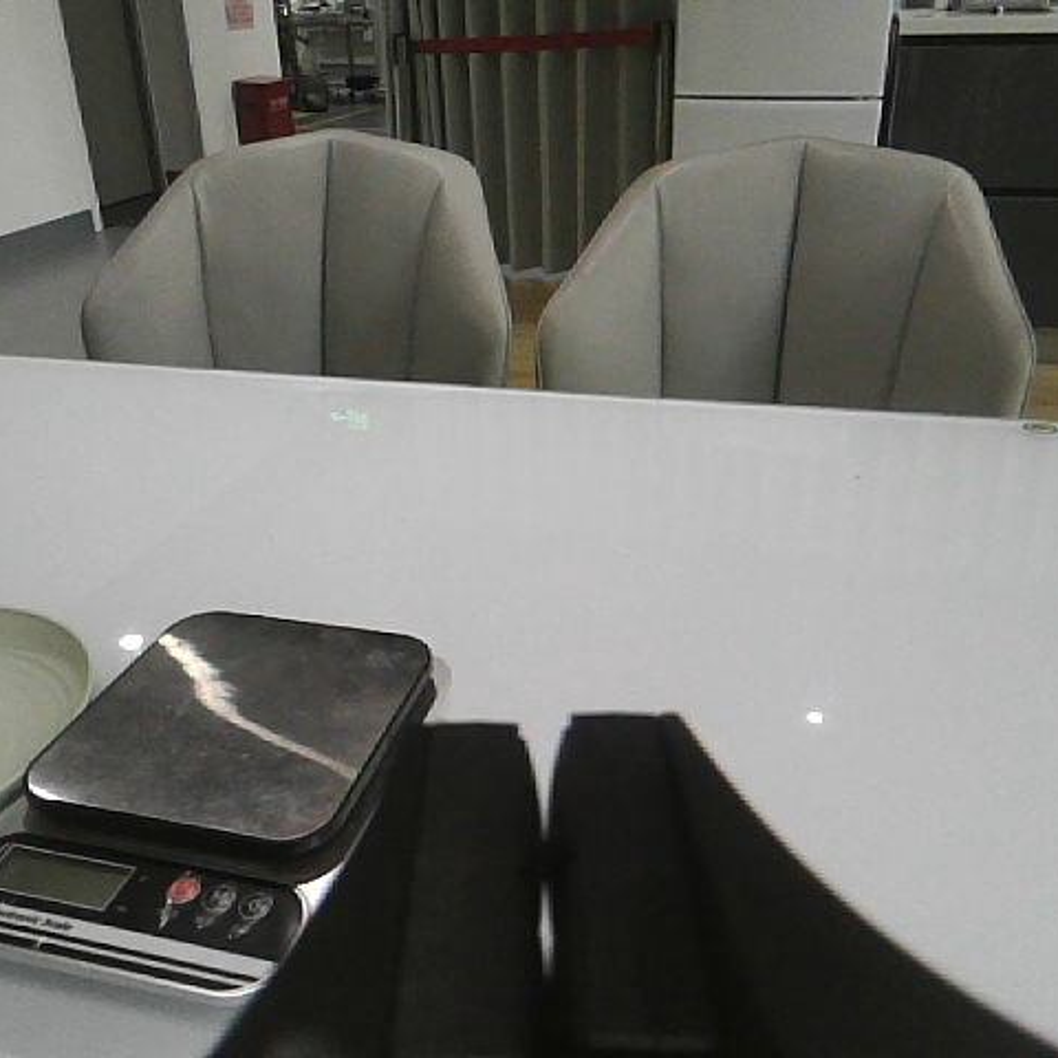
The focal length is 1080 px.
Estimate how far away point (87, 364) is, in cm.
103.3
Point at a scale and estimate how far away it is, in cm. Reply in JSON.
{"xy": [199, 805], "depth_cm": 42.5}
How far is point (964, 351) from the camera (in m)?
1.023
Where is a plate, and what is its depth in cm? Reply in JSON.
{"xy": [18, 666], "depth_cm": 55.9}
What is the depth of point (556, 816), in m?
0.092
